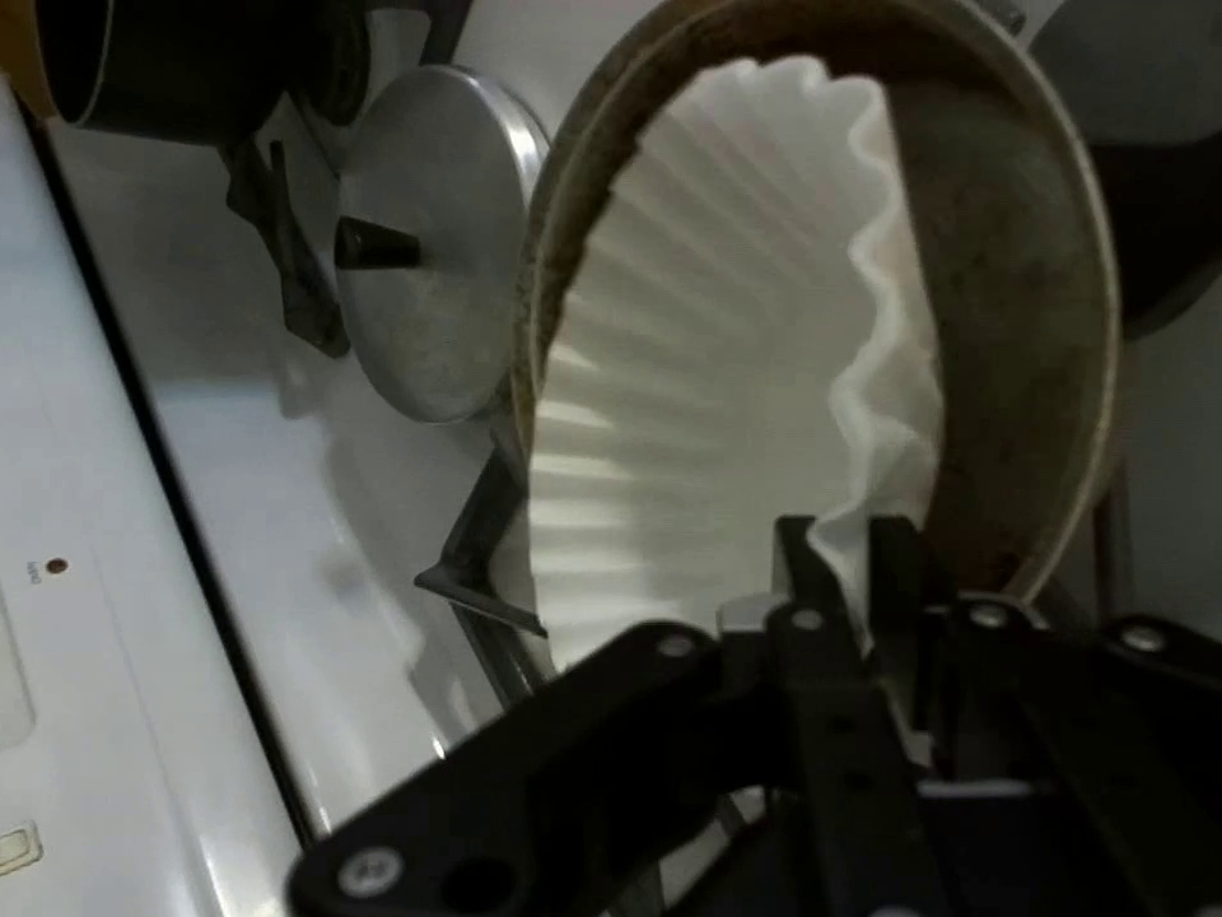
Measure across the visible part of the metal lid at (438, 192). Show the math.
Real size ≈ 15.4 cm
Opposite edges: (401, 411), (460, 70)
Apparent size = sqrt((460 - 401)^2 + (411 - 70)^2) = 346 px
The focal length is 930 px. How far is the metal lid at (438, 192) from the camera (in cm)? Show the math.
Depth = focal length * real size / apparent size = 930 * 15.4 / 346 = 41.4 cm
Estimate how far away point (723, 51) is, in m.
0.222
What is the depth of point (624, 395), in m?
0.225
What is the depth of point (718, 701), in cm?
12.0
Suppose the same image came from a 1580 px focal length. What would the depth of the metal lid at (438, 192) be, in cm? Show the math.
Depth = focal length * real size / apparent size = 1580 * 15.4 / 346 = 70.3 cm
